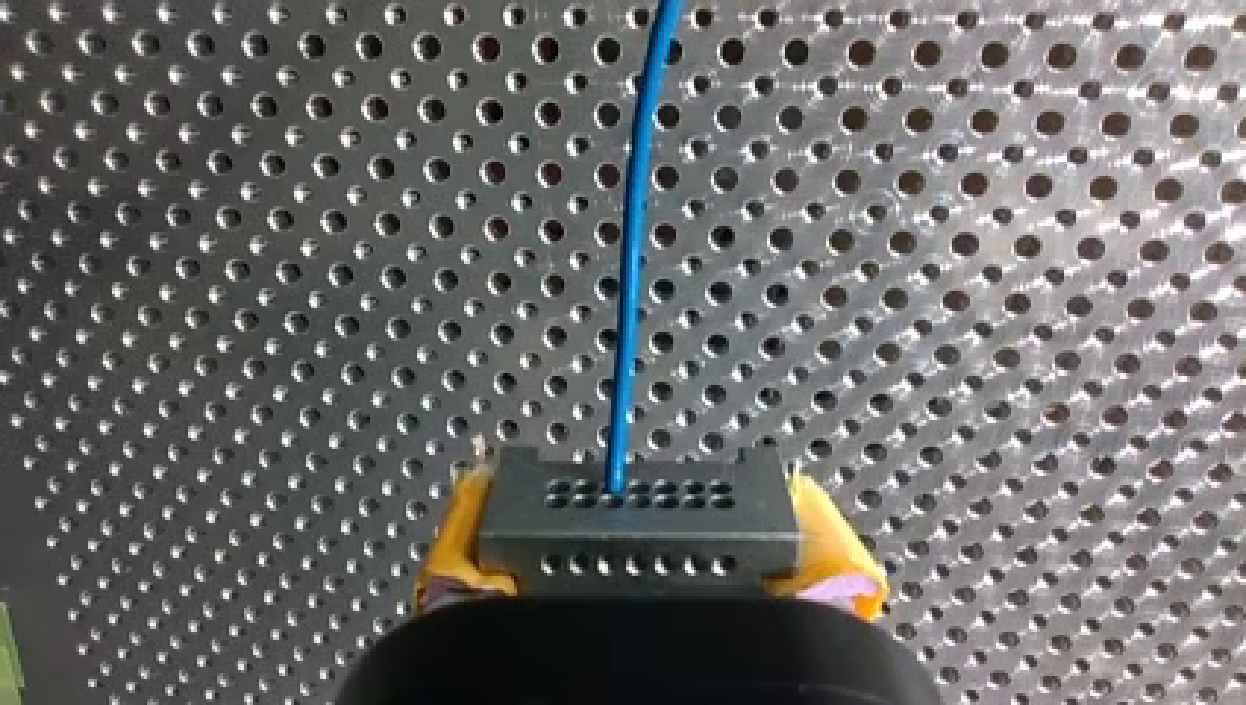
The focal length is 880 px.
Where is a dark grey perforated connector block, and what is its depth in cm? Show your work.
Location: (697, 533)
Edges: (483, 520), (795, 524)
Apparent span = sqrt((795 - 483)^2 + (524 - 520)^2) = 312 px
True span ≈ 3.9 cm
Distance = focal length * true span / apparent span = 880 * 3.9 / 312 = 11.0 cm
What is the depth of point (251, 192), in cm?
32.3
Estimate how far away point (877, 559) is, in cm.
34.8
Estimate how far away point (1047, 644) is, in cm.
35.3
